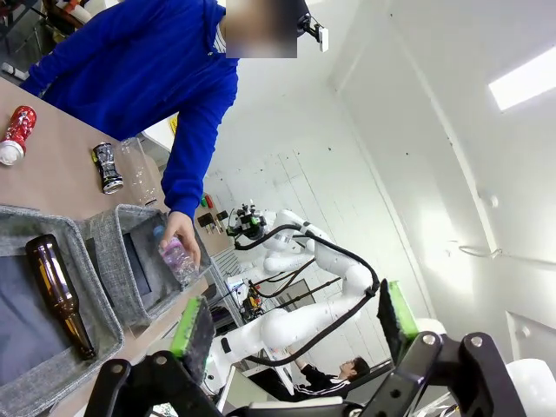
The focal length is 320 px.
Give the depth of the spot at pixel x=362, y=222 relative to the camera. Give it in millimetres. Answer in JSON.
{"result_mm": 3662}

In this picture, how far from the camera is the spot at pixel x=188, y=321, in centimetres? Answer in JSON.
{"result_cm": 11.6}

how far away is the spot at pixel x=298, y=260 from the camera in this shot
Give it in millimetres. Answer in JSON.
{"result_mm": 2203}

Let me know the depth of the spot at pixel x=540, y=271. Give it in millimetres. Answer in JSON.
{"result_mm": 1570}

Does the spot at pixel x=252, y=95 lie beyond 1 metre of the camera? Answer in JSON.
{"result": true}

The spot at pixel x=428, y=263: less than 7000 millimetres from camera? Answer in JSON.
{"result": true}

